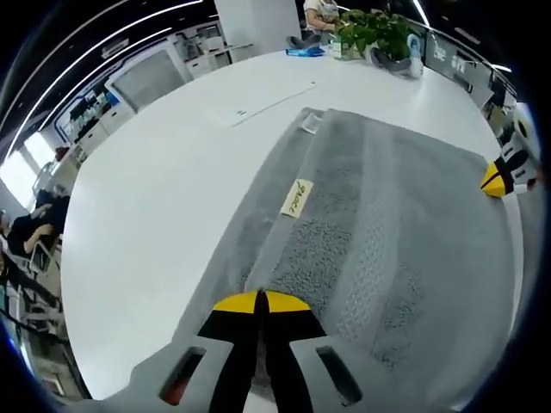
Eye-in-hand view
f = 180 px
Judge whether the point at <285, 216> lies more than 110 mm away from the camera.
yes
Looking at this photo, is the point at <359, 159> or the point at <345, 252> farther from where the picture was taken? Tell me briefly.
The point at <359, 159>, I'd say.
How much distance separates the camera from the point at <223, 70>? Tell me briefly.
The point at <223, 70> sits about 605 mm away.
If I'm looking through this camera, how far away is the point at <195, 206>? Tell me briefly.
The camera is 184 mm from the point at <195, 206>.
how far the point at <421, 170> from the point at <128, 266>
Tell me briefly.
Looks like 345 mm.
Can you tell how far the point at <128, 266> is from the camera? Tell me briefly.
Approximately 154 mm.
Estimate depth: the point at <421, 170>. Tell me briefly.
Close to 146 mm.
